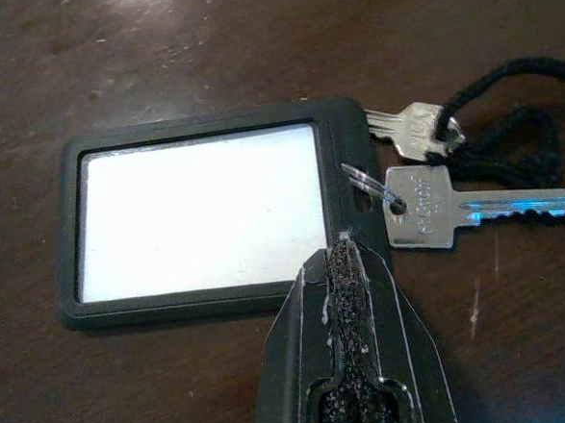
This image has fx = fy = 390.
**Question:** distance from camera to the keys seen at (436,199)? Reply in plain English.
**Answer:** The distance between the camera and the keys seen at (436,199) comes out to 11.4 cm.

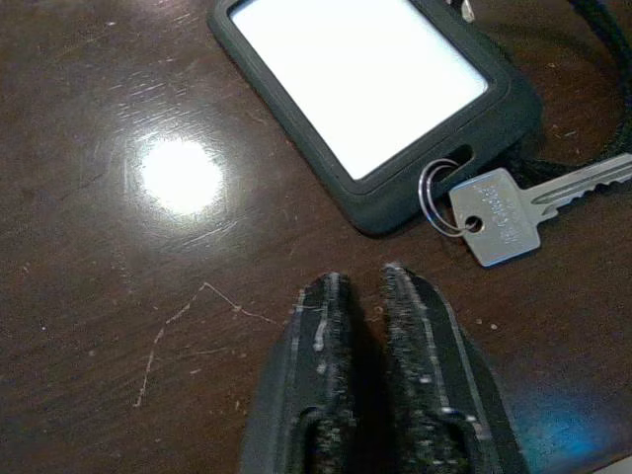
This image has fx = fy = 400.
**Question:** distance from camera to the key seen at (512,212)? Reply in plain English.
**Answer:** The distance between the camera and the key seen at (512,212) comes out to 10.7 cm.

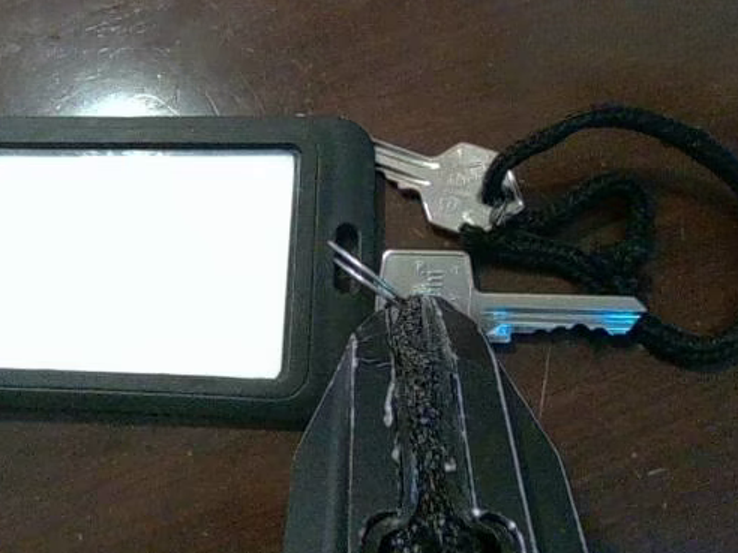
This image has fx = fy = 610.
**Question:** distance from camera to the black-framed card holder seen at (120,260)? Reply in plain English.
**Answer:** The distance between the camera and the black-framed card holder seen at (120,260) comes out to 12.4 cm.

